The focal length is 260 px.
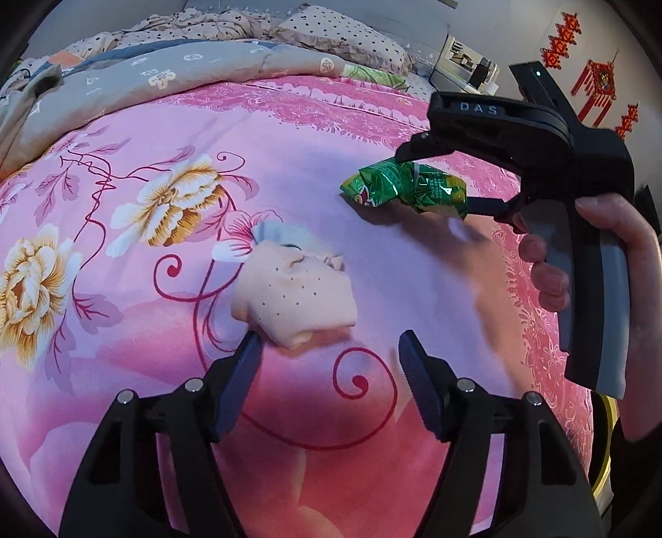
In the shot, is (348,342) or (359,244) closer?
(348,342)

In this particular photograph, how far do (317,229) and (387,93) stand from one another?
482mm

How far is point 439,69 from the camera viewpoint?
1.132 meters

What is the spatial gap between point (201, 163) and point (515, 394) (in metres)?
0.300

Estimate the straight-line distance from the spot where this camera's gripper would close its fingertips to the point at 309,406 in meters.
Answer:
0.039

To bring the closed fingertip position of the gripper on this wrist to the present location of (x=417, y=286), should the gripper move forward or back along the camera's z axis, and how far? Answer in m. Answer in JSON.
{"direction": "forward", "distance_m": 0.041}

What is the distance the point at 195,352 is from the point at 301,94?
1.322 feet

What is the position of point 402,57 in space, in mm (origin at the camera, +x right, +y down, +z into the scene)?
(381, -1147, 988)

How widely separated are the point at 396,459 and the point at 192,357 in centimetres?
11.4

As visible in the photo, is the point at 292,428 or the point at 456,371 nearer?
the point at 292,428

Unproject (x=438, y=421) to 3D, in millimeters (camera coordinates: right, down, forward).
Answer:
(34, 49, 66)

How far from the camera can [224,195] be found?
166 mm

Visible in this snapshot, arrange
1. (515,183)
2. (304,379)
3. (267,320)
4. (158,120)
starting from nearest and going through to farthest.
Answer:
(267,320), (304,379), (158,120), (515,183)

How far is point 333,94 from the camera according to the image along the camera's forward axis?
14.86 inches

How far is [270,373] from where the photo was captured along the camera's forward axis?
0.378 ft

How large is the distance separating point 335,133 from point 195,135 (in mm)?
161

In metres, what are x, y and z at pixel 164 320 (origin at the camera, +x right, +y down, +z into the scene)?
(-0.088, 0.027, 0.110)

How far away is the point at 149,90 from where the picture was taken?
0.225 m

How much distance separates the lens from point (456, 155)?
334mm

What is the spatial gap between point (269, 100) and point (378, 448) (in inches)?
15.55

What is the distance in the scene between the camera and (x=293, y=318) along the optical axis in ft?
0.330

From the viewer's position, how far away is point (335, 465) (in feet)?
0.302

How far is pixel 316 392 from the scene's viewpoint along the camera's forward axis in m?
0.115

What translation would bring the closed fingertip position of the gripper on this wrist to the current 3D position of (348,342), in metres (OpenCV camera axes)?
(0.009, 0.006, 0.006)

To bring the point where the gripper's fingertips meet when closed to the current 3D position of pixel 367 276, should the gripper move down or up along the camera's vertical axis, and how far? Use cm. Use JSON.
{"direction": "up", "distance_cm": 3.0}

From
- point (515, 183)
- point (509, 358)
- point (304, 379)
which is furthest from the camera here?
point (515, 183)

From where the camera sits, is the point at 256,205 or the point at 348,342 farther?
the point at 256,205
